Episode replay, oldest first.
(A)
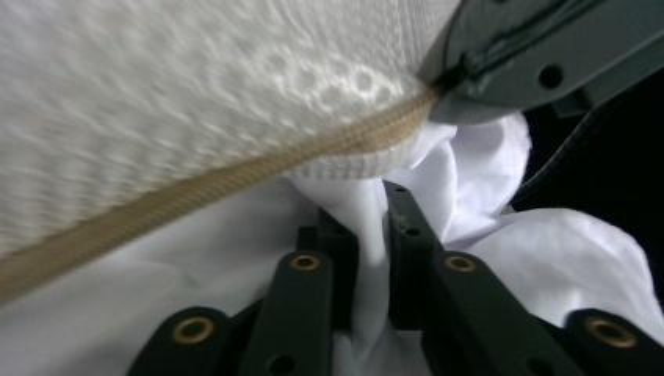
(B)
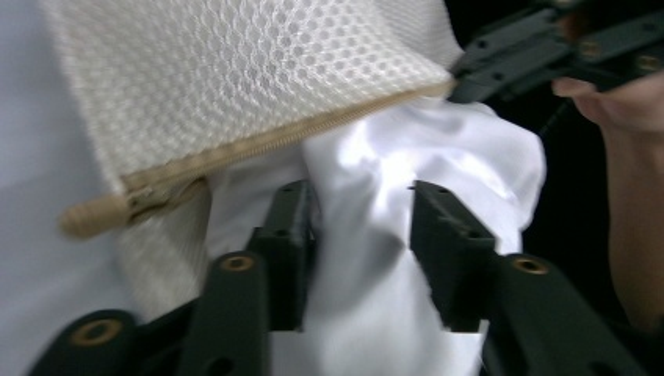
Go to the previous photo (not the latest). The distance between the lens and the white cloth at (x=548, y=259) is 11.9 centimeters.
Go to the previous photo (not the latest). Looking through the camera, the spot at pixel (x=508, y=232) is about 13.3 centimeters away.
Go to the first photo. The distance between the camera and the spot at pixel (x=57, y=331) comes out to 8.4 centimeters.
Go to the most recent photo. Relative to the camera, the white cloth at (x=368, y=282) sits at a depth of 10.1 centimeters.
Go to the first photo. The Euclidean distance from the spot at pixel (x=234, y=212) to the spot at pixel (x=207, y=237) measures 1.1 centimeters.
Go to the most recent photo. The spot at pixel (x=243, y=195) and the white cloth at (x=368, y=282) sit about 5.9 centimeters from each other.
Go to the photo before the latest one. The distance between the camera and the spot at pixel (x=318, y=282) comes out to 6.3 centimeters.
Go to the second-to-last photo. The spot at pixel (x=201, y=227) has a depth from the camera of 10.6 centimeters.
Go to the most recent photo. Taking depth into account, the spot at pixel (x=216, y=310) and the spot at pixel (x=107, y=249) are 10.5 centimeters apart.
